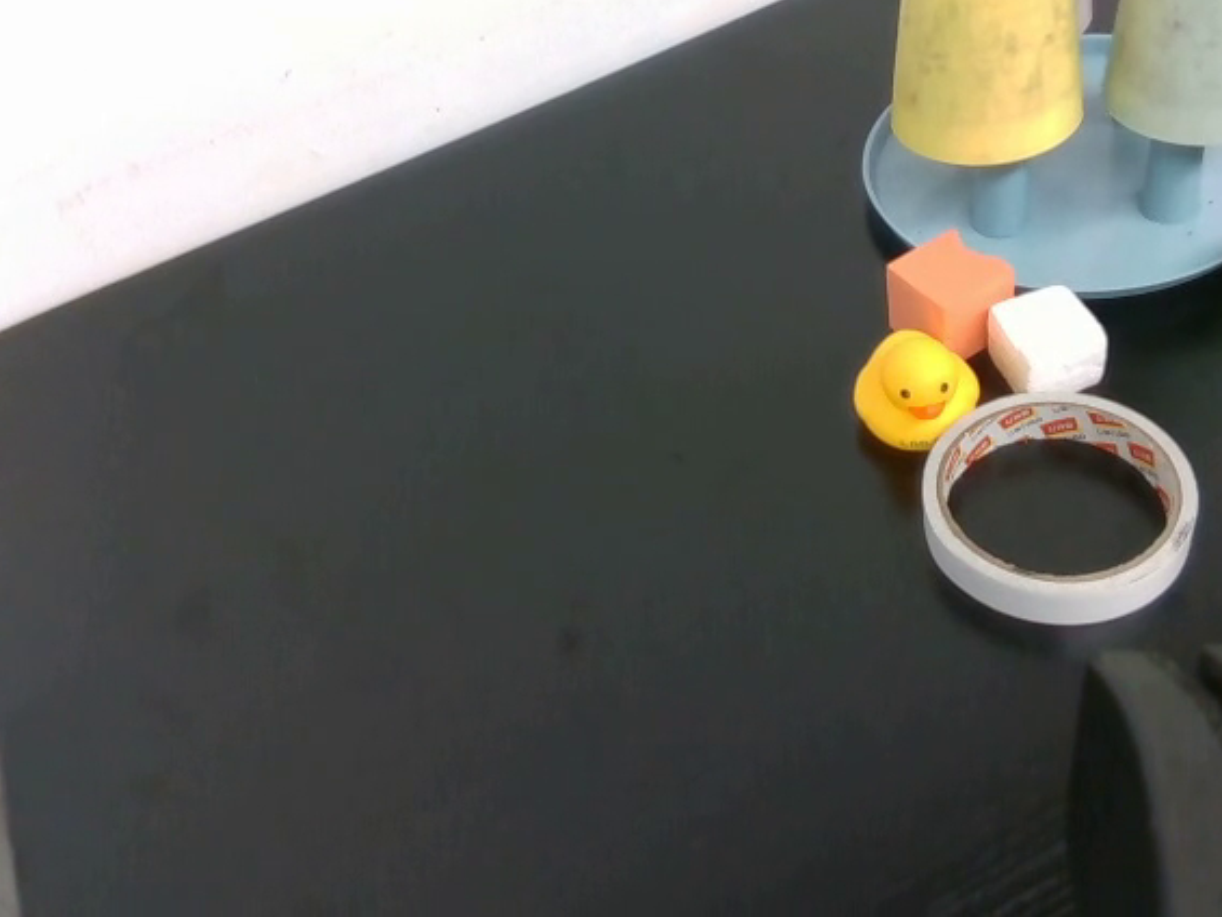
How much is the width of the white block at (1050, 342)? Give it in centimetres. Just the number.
4.3
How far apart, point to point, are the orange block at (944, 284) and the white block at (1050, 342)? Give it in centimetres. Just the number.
4.7
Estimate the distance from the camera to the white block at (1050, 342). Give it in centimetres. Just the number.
50.5
